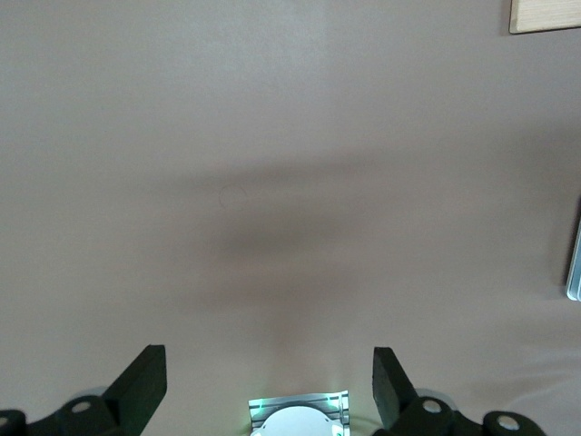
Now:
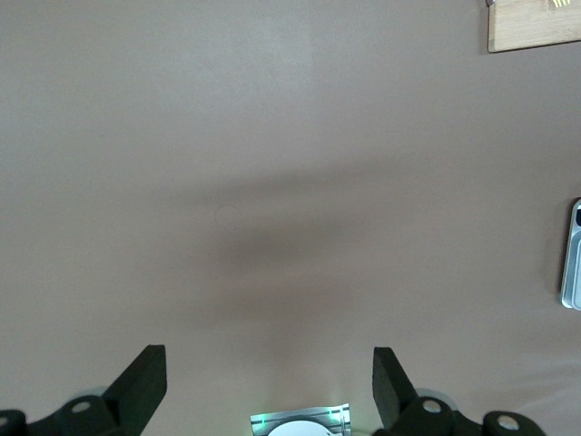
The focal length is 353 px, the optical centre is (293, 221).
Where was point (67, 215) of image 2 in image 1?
[64, 191]
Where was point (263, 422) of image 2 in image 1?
[261, 407]
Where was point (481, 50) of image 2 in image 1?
[502, 31]
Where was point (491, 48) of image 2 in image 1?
[513, 29]
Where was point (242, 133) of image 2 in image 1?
[250, 110]
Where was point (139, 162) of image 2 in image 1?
[141, 137]
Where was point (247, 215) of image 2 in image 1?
[252, 197]
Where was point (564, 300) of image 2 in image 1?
[569, 292]
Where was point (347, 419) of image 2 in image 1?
[345, 405]
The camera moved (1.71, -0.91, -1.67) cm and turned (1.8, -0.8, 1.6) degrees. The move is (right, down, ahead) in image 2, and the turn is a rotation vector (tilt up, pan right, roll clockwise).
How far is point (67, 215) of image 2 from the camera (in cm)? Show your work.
Same point in image 1: (64, 191)
Lens distortion: small
Without the rotation = (64, 191) rotated by (-1.8, 0.8, -1.6) degrees = (71, 209)
Disparity in y = 209 − 215 = -6 px, too small to triangulate
Estimated depth ≈ 54.1 cm
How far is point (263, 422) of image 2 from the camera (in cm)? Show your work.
Same point in image 1: (261, 407)
Lens distortion: small
Without the rotation = (261, 407) rotated by (-1.8, 0.8, -1.6) degrees = (271, 422)
Disparity in x = 271 − 263 = 8 px, too small to triangulate
Estimated depth ≈ 69.4 cm
